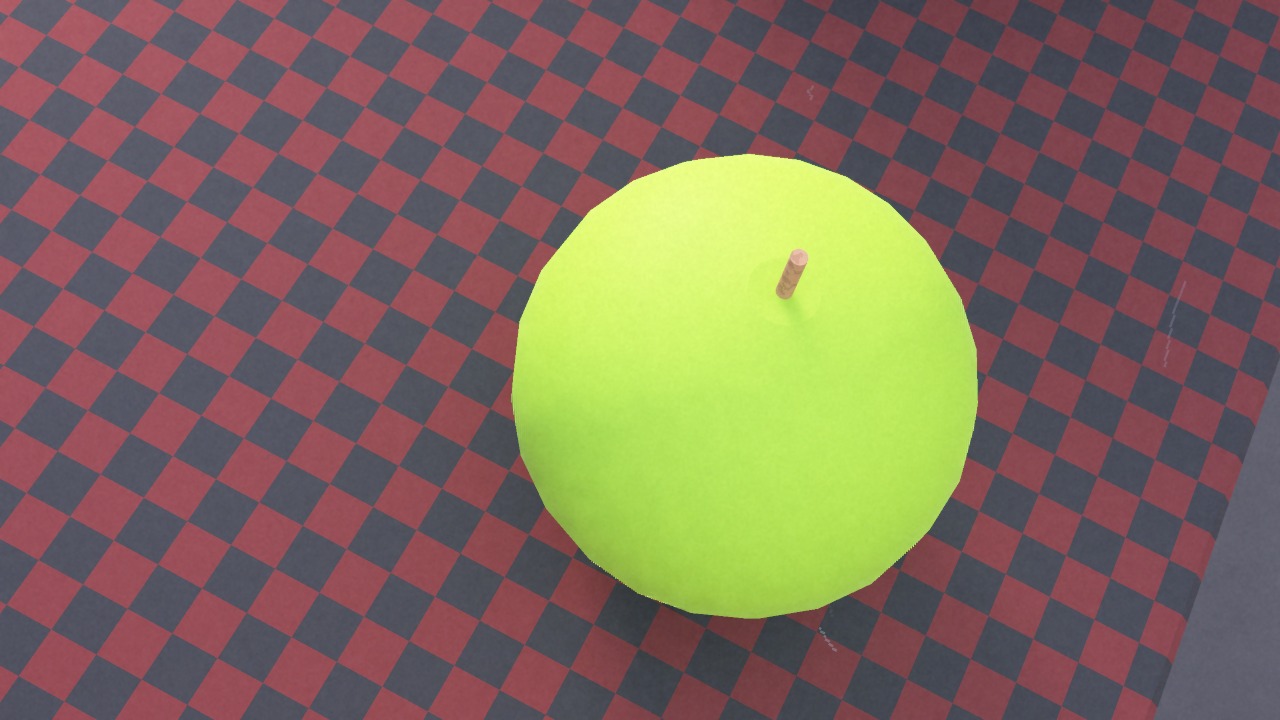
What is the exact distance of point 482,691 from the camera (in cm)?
25.0

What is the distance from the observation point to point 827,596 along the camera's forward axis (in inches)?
8.88

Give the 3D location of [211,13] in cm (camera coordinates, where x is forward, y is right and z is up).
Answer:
(29.8, -8.4, 6.8)

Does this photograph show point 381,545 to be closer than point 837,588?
No

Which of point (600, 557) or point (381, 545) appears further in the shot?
point (381, 545)

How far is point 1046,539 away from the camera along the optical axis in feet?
0.894

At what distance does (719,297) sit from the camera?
210 millimetres

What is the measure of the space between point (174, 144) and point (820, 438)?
5.74 inches

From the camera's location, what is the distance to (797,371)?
20.7cm

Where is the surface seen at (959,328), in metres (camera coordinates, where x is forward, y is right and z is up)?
(0.224, 0.047, 0.005)

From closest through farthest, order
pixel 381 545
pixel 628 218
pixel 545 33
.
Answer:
pixel 628 218
pixel 381 545
pixel 545 33

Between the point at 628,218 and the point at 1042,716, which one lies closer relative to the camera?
the point at 628,218

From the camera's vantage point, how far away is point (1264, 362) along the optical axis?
0.959 ft

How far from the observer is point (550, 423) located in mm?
220

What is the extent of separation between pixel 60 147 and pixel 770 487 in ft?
0.514

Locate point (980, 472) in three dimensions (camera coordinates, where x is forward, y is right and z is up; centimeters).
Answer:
(27.6, 6.2, -2.0)

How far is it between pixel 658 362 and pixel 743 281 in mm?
16

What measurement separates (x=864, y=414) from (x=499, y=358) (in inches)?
3.42

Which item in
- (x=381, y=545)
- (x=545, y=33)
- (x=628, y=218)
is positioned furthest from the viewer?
(x=545, y=33)

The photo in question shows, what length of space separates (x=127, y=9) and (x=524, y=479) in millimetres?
123

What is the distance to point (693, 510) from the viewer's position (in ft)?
0.689

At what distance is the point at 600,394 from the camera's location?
212 mm

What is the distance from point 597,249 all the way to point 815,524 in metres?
0.051
